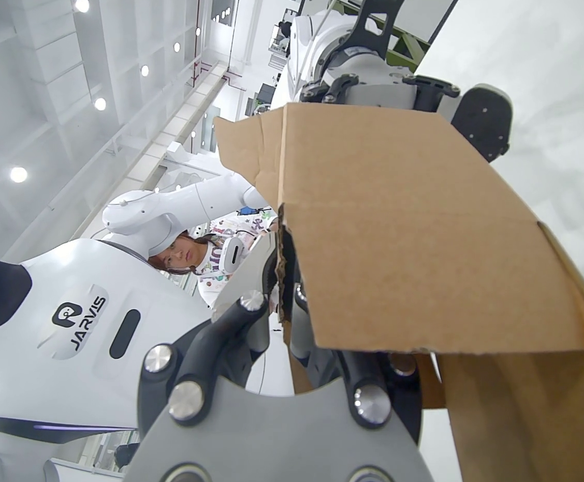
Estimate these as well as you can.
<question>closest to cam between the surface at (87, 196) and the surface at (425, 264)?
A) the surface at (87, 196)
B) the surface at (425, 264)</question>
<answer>B)</answer>
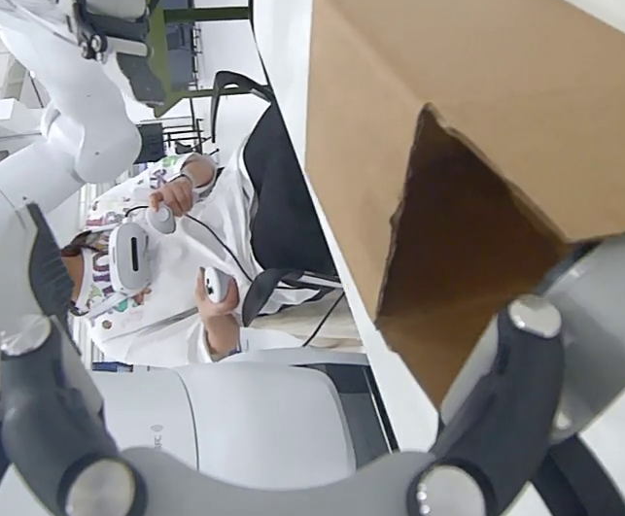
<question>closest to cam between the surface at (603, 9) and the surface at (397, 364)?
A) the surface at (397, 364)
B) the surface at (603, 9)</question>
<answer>B)</answer>
